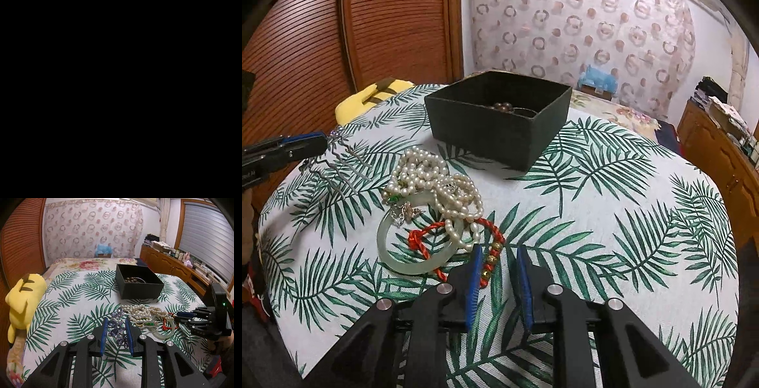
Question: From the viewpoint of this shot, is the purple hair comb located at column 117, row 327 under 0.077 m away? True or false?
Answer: false

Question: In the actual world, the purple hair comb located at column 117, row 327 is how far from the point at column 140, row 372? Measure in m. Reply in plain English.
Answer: The distance separating the purple hair comb located at column 117, row 327 and the point at column 140, row 372 is roughly 0.10 m.

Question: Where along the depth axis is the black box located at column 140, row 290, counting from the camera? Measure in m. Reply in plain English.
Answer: In this image, the depth of the black box located at column 140, row 290 is roughly 0.24 m.

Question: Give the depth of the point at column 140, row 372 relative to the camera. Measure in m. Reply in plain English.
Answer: Measured from the camera, the point at column 140, row 372 is 0.12 m away.

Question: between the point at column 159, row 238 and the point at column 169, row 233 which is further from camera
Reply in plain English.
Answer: Comparing the point at column 159, row 238 with the point at column 169, row 233, the object at greater depth is the point at column 159, row 238.

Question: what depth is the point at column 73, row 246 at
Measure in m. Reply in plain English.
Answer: The z-distance from the camera to the point at column 73, row 246 is 1.59 m.

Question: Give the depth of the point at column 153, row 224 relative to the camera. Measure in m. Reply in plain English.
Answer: The depth at the point at column 153, row 224 is 1.60 m.

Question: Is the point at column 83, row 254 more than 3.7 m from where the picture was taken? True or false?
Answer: false

